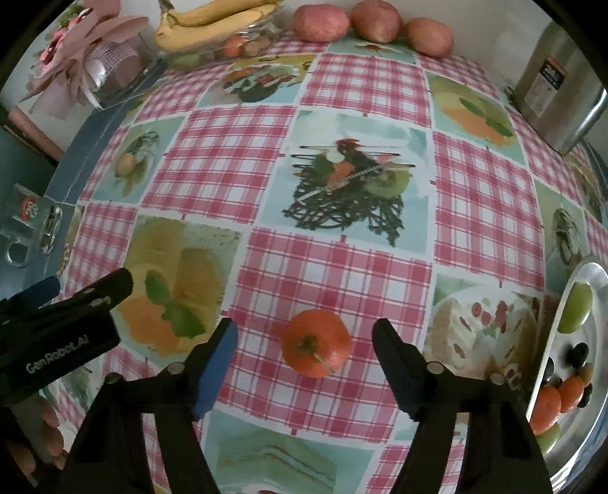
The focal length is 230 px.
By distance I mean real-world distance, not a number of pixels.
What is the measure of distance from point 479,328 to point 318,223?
13.5 cm

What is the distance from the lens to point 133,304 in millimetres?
156

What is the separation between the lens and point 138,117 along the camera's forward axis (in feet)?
0.73

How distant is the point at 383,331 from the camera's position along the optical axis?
9.3 cm

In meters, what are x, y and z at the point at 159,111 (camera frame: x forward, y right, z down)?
(0.215, -0.188, -0.196)

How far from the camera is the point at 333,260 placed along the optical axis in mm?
145

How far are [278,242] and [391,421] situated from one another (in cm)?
14.0

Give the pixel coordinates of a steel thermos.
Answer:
[559, 83]

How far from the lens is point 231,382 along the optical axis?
0.13 meters

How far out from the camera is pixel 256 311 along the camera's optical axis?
143 millimetres

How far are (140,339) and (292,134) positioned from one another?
8.28 inches

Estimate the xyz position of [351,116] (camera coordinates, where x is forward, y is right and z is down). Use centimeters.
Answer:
(17.1, 4.2, -12.6)

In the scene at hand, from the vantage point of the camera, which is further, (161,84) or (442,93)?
(161,84)

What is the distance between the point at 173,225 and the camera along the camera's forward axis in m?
0.17

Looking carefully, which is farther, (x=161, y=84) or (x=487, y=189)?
(x=161, y=84)

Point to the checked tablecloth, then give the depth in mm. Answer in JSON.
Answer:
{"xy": [326, 266], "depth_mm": 145}

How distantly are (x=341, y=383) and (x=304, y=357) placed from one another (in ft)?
0.14

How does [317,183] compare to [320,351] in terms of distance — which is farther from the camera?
[317,183]

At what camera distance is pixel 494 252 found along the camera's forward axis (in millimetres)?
131

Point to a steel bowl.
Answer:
[570,288]

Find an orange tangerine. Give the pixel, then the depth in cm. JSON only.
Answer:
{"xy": [315, 342], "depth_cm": 10.5}
